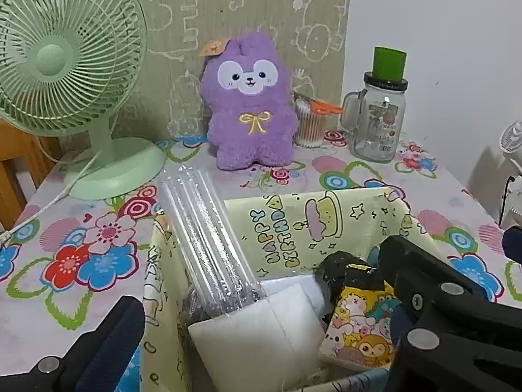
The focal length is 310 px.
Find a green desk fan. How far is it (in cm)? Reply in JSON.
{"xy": [62, 40], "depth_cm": 23.6}
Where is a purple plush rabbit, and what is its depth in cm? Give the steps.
Position in the image: (246, 82)
Opposite edges: (210, 107), (291, 96)
Size in the image = √((291 - 210)² + (107 - 96)²) = 82 px
Real size ≈ 12.3 cm
Distance from the camera = focal length · real size / size in the image = 310 · 12.3 / 82 = 46.5 cm
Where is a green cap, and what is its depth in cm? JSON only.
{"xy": [390, 61], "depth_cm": 40.4}
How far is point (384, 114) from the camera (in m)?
0.444
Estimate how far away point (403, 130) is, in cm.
62.4
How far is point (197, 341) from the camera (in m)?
0.180
